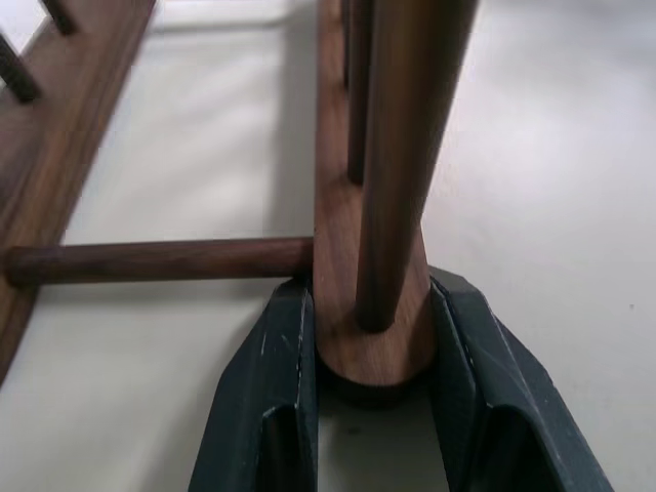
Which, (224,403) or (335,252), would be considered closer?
(224,403)

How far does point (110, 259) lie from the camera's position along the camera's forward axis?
9.5 centimetres

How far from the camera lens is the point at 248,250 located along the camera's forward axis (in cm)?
9.4

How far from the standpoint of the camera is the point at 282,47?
0.175 metres

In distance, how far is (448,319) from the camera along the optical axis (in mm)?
72

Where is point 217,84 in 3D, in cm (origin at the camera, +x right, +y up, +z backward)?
(-4.4, 6.6, -16.2)

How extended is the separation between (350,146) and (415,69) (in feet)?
0.173

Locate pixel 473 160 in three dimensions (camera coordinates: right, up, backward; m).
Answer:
(0.046, 0.028, -0.129)

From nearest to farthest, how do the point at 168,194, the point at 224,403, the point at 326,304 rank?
the point at 224,403
the point at 326,304
the point at 168,194

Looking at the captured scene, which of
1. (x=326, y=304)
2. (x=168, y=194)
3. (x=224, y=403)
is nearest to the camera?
(x=224, y=403)

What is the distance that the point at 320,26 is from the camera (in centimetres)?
14.5

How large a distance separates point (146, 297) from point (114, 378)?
0.022 metres

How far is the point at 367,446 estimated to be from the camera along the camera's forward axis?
0.084 meters

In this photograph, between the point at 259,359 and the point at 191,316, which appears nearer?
the point at 259,359

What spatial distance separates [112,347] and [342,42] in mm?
116

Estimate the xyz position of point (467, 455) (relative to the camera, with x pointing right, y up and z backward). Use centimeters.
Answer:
(2.2, -3.3, -6.3)

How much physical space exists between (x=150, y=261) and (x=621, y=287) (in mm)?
116

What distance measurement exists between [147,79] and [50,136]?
0.205 feet

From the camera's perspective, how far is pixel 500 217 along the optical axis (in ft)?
0.376

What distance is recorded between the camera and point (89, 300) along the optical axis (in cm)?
10.7

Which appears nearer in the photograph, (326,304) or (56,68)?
(326,304)

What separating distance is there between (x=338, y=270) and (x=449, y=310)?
0.024 m

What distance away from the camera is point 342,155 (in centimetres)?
10.7
